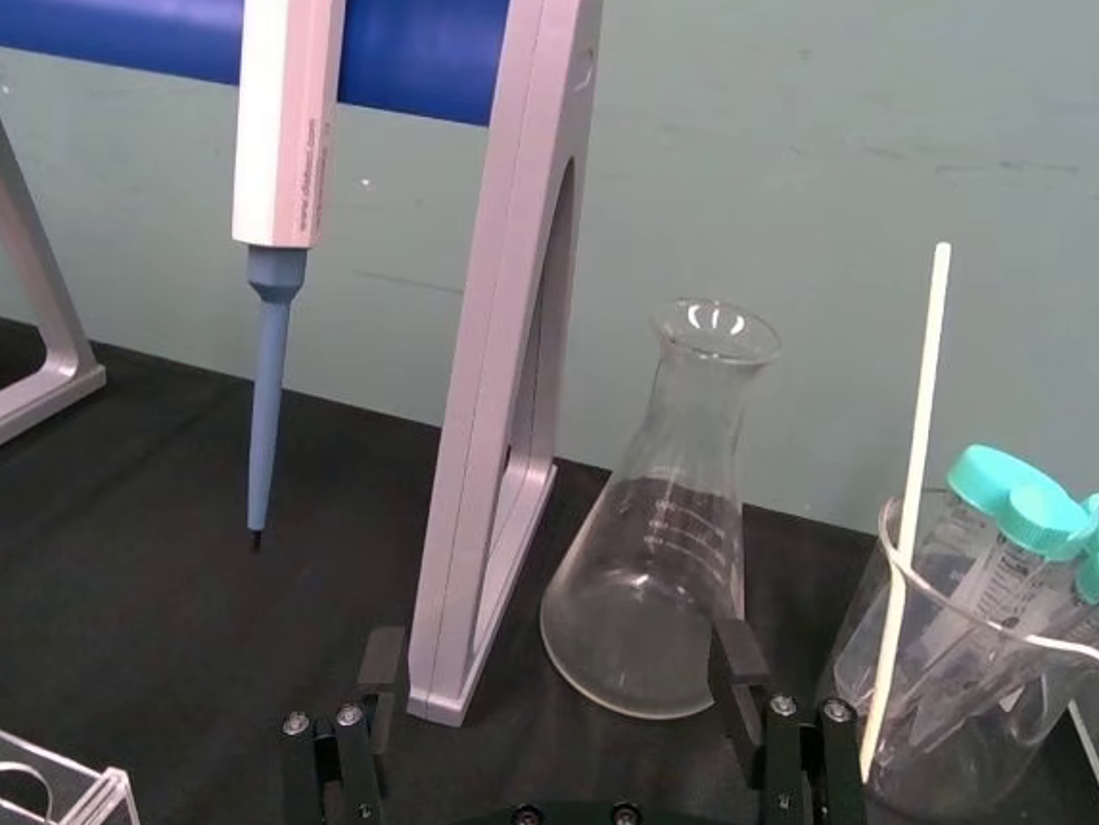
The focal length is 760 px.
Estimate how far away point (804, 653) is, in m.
0.325
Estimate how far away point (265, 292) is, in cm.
23.6
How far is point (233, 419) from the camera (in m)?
0.439
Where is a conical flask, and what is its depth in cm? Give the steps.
Location: (653, 565)
Edge pixels: (606, 706), (751, 314)
Size in the image = √((751 − 606)² + (706 − 314)²) = 418 px
Real size ≈ 15.6 cm
Depth = focal length × real size / size in the image = 760 × 15.6 / 418 = 28.4 cm
